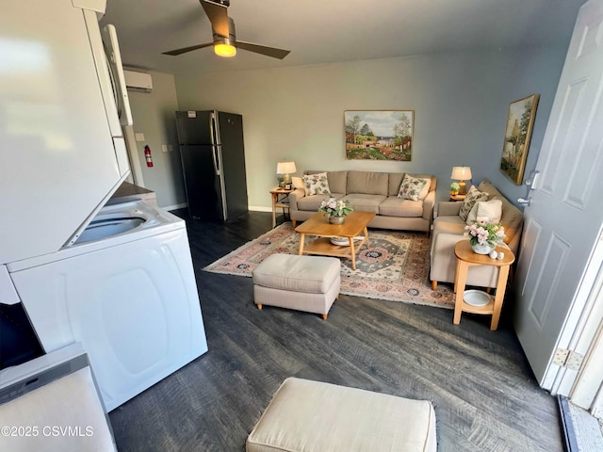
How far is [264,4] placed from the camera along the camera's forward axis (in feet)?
7.86

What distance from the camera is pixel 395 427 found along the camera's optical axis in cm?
100

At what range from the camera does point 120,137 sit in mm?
1375

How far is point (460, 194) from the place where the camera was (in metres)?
4.18

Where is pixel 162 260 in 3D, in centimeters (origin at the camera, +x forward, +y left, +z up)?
(161, 77, -19)

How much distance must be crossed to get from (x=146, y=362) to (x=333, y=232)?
1994 millimetres

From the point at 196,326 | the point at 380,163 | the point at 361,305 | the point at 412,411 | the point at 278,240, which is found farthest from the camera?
the point at 380,163

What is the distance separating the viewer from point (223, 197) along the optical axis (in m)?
4.84

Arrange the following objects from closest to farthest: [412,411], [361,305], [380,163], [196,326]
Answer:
[412,411] < [196,326] < [361,305] < [380,163]

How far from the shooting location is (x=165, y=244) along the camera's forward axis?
1610 mm

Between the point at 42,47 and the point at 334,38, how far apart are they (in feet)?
9.74

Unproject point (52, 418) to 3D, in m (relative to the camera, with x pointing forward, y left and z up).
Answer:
(1.10, 0.95, -0.73)

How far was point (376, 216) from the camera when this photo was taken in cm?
419

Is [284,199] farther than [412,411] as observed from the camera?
Yes

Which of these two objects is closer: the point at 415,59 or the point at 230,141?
the point at 415,59

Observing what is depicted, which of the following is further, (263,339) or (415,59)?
(415,59)

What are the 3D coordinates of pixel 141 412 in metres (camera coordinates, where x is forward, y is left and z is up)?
(1.56, 0.86, -1.00)

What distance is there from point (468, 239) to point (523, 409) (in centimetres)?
114

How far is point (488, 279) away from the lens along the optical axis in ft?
7.27

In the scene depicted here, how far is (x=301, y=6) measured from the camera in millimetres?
2430

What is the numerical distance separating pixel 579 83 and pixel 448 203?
222 centimetres

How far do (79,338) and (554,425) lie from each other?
2.32 m

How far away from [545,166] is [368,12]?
1.93m
